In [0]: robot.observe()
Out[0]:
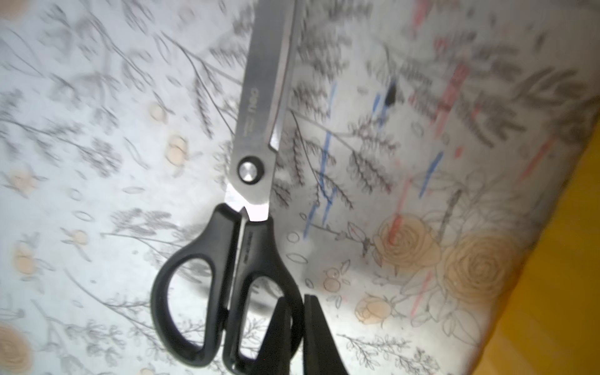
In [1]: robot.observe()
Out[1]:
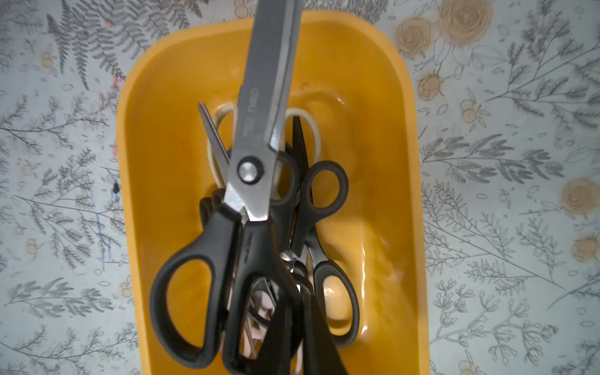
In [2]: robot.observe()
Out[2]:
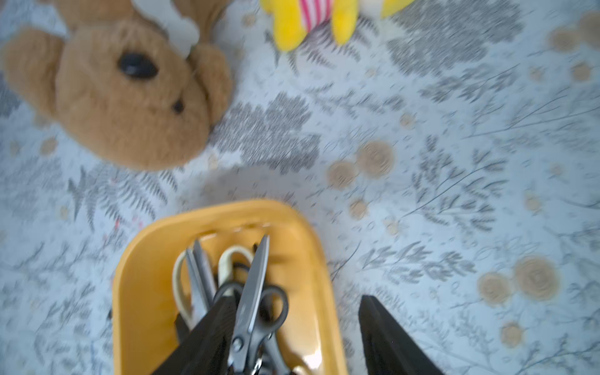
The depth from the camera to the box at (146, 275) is 18 cm.
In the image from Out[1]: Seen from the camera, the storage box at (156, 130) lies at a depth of 14 cm.
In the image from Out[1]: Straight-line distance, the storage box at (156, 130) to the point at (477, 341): 29 cm.
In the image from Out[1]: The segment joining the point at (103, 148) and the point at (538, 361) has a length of 41 cm.
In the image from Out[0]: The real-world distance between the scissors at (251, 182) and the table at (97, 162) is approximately 9 cm.
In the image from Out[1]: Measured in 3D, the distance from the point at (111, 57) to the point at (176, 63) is 12 cm.
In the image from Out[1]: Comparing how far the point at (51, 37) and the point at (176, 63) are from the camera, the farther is the point at (51, 37).
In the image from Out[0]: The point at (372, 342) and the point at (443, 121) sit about 11 cm from each other.
